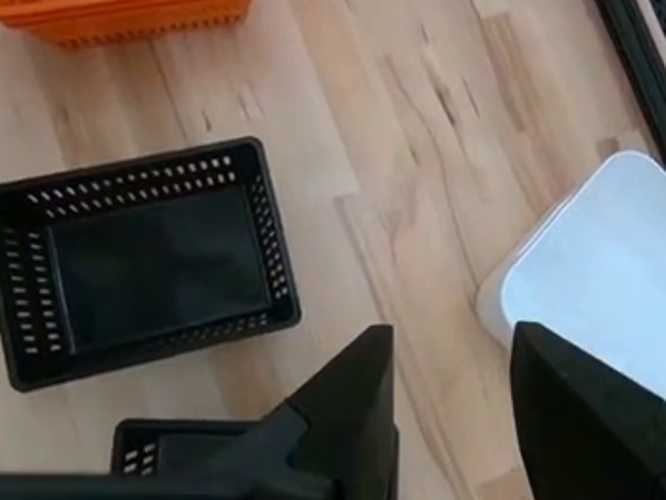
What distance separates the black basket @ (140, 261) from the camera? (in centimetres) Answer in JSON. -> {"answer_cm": 40.0}
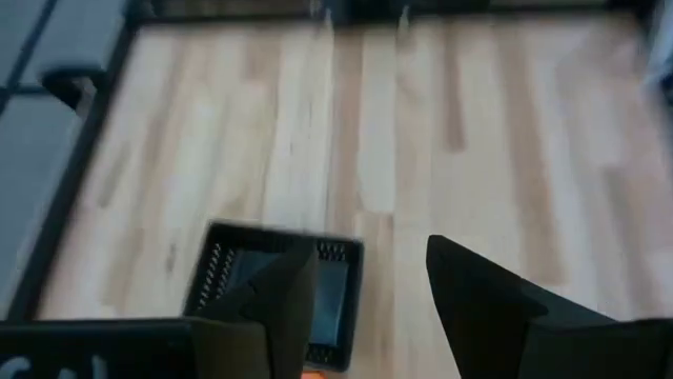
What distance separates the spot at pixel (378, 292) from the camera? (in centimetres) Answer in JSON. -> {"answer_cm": 35.8}
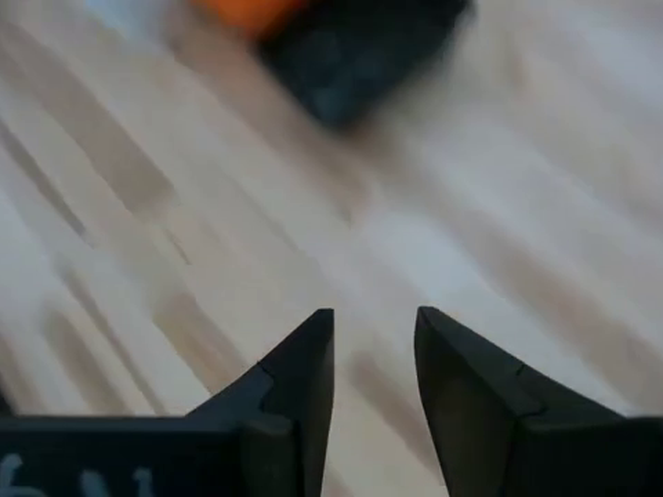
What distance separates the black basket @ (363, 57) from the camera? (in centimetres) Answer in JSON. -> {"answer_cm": 38.0}
